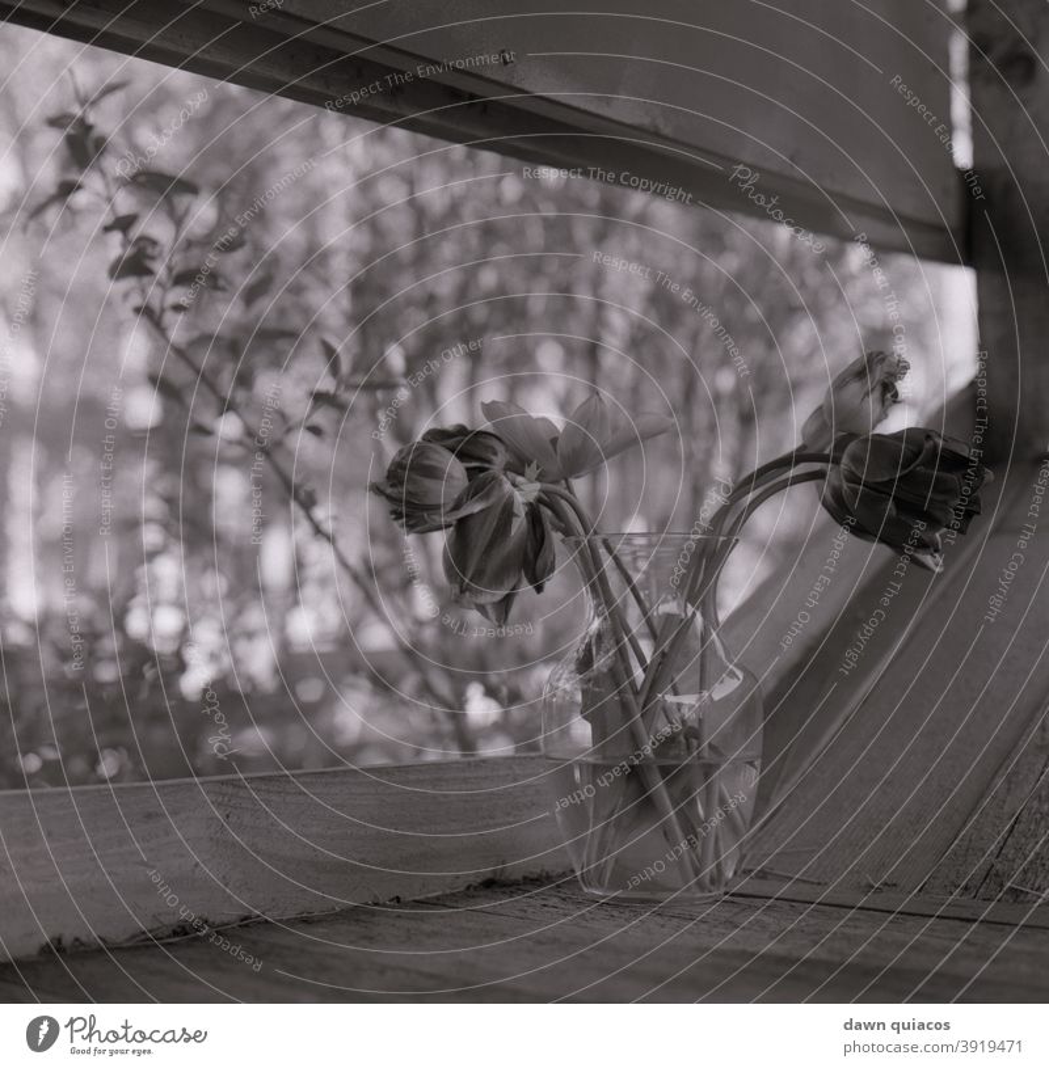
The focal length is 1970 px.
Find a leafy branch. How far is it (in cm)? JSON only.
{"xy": [176, 298], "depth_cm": 113.7}
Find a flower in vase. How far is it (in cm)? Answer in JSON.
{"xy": [571, 440], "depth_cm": 84.1}
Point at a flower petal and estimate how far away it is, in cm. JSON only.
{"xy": [525, 435], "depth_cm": 84.4}
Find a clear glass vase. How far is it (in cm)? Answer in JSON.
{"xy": [651, 727], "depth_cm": 84.1}
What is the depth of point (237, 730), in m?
1.206
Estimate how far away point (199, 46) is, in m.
0.906
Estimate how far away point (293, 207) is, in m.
1.197
